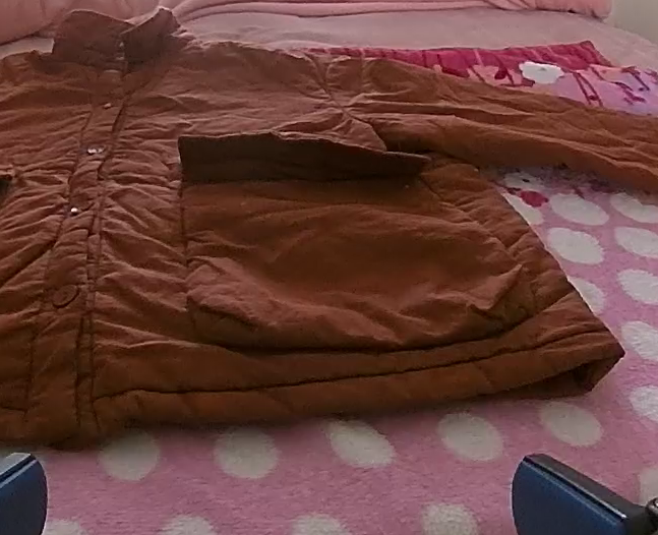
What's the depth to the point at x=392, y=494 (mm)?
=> The range from the camera to the point at x=392, y=494 is 300 millimetres.
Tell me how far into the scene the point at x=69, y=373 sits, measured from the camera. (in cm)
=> The point at x=69, y=373 lies at roughly 32.9 centimetres from the camera.
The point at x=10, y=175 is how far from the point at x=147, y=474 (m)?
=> From the point at x=147, y=474 to the point at x=10, y=175 it is 0.274 metres.
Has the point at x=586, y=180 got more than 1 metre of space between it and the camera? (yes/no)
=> no
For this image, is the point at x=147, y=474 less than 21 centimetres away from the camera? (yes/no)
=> no
